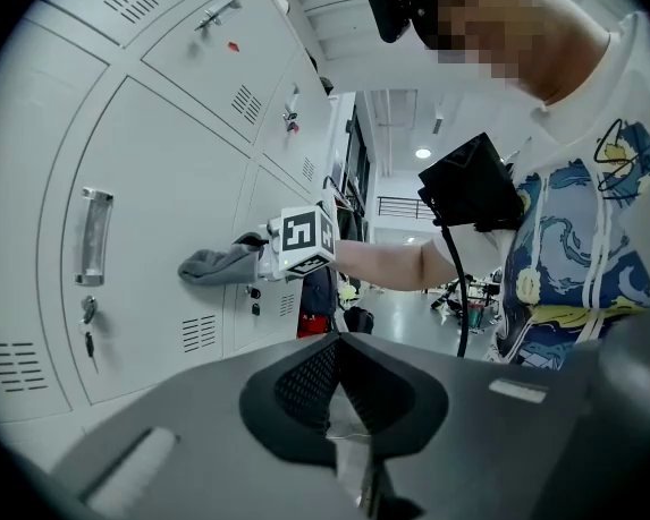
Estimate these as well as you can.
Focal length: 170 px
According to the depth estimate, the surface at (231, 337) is 13 inches from the camera.
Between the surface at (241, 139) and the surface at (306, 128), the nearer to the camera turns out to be the surface at (241, 139).
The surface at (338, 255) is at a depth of 13 inches.
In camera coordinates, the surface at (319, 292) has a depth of 38 inches.
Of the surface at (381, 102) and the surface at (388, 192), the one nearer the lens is the surface at (381, 102).
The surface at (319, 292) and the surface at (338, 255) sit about 26 inches from each other.
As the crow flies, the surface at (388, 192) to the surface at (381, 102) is 125 inches.
